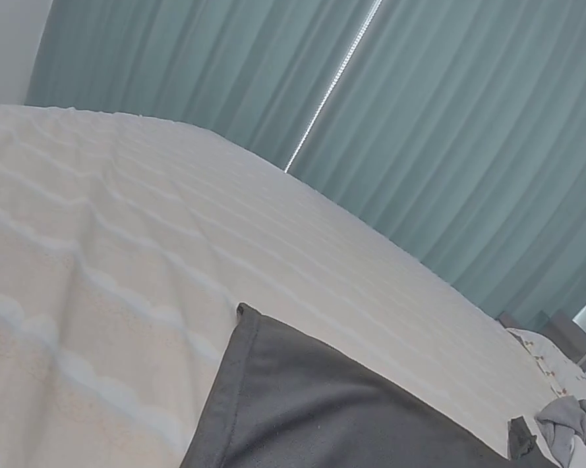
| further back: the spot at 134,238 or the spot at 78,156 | The spot at 78,156. |
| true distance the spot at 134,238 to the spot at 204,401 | 17.2 centimeters. |
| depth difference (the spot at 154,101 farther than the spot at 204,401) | 155.2 centimeters. |
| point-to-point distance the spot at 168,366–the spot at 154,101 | 184.6 centimeters. |
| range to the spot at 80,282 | 19.2 centimeters. |
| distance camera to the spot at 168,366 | 17.7 centimeters. |
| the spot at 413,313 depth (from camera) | 62.5 centimeters. |
